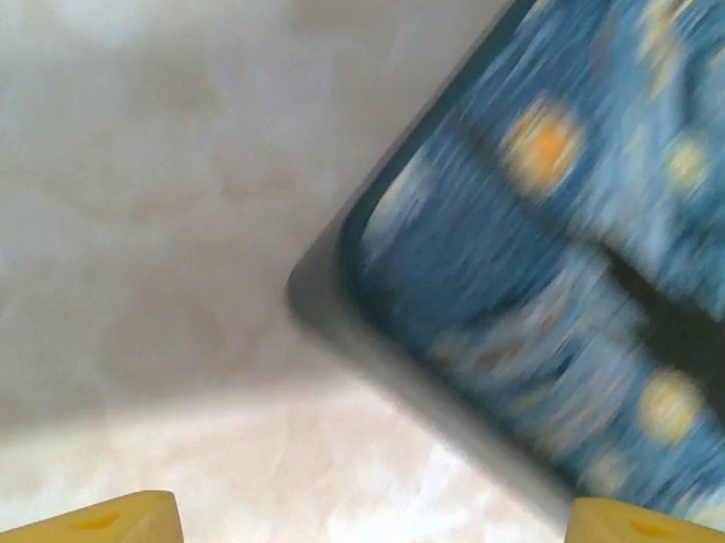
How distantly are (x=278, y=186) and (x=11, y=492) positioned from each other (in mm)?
98

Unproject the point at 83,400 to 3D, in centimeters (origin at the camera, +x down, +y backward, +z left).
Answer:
(3.1, -14.1, 6.7)

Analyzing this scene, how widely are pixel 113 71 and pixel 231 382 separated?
8.3 centimetres

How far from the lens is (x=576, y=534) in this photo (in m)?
0.088

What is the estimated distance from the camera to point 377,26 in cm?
17.1

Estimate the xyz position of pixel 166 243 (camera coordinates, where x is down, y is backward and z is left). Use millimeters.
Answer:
(-7, -150, 49)

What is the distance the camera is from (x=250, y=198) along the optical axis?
0.157 meters

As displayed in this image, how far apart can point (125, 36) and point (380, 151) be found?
0.071 meters

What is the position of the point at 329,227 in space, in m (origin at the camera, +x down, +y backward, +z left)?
(-0.012, -0.161, 0.009)

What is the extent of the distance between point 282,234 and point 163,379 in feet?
0.156

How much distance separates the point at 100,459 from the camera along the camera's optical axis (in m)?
0.141

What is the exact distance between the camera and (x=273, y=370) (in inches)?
6.03

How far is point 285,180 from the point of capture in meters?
0.160

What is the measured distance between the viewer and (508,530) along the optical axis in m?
0.164

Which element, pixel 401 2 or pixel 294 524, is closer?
pixel 294 524

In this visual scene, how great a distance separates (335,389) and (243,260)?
0.042 metres

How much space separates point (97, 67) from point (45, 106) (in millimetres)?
16

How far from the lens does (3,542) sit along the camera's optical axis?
0.072 meters

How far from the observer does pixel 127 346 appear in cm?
14.5

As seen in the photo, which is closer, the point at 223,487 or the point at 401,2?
the point at 223,487
